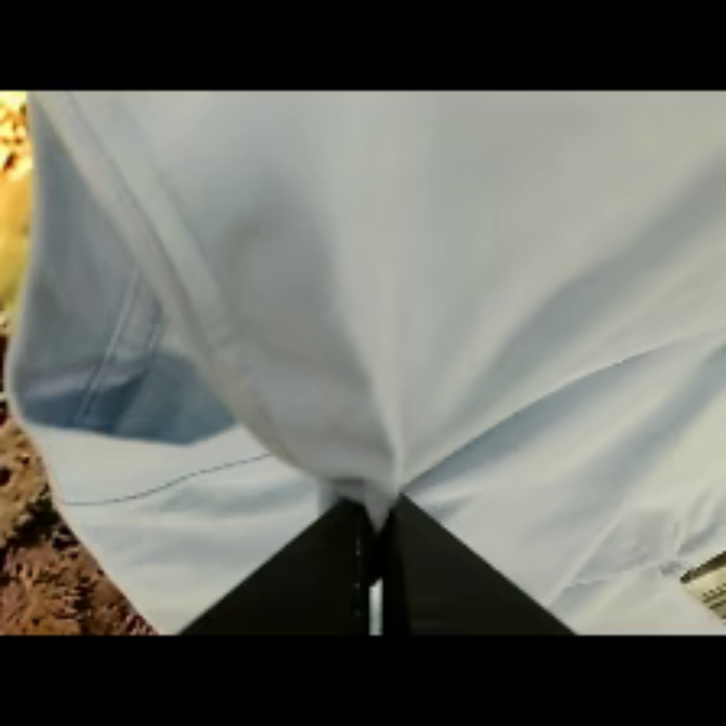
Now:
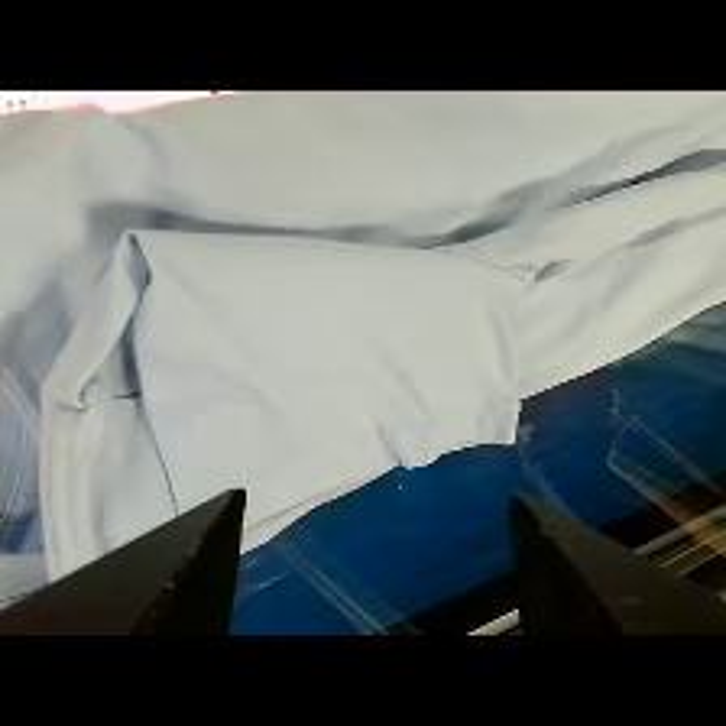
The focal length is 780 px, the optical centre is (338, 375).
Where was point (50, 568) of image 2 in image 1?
[205, 441]
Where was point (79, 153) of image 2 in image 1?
out of view
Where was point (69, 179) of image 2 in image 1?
out of view
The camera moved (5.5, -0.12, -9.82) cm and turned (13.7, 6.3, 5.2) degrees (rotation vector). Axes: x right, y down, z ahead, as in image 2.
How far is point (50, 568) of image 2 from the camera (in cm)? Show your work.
In image 1: (205, 441)
Lens distortion: small
With the camera's turn undone = (205, 441) rotated by (-13.7, -6.3, -5.2) degrees = (121, 658)
Parallax in y = 658 - 568 = 90 px
Pixels from centre = 658 - 375 = 283 px
Depth = (focal length * move down - pixels from centre * move ahead) / parallax = (780 * (-0.12) - 283 * (-9.82)) / 90 = (-93.6 - (-2779.06)) / 90 = 2685.46 / 90 = 29.8 cm
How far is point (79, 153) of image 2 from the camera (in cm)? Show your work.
In image 1: out of view, so can't triangulate
Depth: about 26.8 cm
